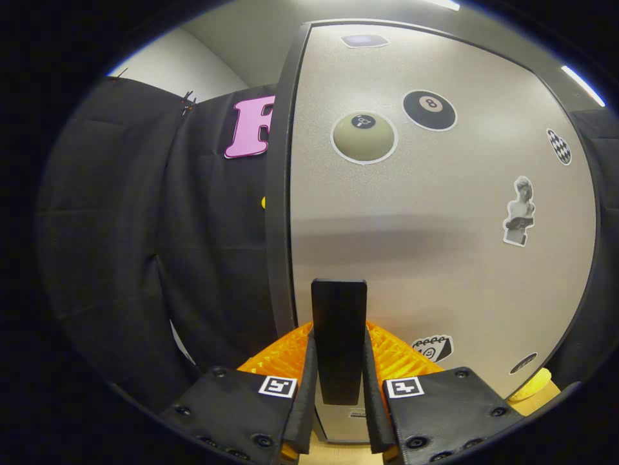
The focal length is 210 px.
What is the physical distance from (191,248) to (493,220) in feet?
1.899

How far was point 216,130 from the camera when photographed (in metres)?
0.468

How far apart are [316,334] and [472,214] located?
0.429 ft

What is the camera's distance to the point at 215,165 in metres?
0.480

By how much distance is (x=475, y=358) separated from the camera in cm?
10.3

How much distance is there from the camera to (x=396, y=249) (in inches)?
4.65

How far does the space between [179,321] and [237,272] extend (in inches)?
11.47

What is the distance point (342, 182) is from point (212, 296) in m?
0.512

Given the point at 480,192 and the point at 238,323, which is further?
the point at 238,323

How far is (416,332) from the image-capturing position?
4.48 inches

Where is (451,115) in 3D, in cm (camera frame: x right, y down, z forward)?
(10.1, -10.2, 10.3)

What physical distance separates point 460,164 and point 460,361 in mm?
181

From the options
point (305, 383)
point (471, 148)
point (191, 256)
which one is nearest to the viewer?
point (305, 383)

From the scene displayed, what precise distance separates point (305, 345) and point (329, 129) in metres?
0.146

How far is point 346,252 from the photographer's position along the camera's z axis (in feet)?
0.403

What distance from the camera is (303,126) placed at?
12.4cm

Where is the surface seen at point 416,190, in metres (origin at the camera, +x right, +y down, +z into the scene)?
(0.065, -0.030, 0.112)

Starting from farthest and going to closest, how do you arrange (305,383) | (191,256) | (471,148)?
(191,256) → (471,148) → (305,383)

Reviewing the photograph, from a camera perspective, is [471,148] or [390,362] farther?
[471,148]

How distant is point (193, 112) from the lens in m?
0.449

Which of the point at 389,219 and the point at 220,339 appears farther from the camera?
the point at 220,339

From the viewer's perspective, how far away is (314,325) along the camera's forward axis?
10.2cm

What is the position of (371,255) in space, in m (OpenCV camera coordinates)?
(0.038, 0.016, 0.121)
